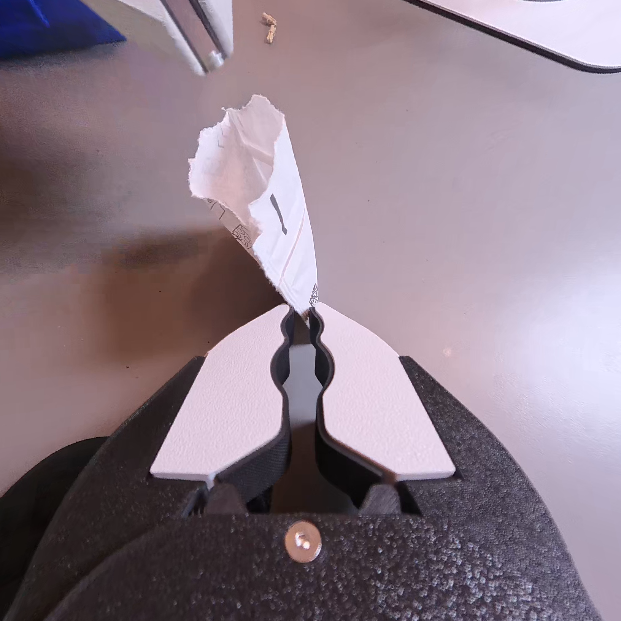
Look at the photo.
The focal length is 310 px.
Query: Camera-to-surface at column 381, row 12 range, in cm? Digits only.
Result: 29.0
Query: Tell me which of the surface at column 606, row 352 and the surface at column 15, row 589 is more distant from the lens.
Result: surface at column 606, row 352
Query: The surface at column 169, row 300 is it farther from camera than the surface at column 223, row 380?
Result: yes
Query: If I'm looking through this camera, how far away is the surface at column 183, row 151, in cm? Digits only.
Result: 23.9
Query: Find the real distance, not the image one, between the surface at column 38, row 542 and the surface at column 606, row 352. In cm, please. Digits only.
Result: 26.3
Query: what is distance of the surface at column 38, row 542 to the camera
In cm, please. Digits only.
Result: 11.7
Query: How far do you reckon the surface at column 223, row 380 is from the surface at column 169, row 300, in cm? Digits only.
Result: 11.8
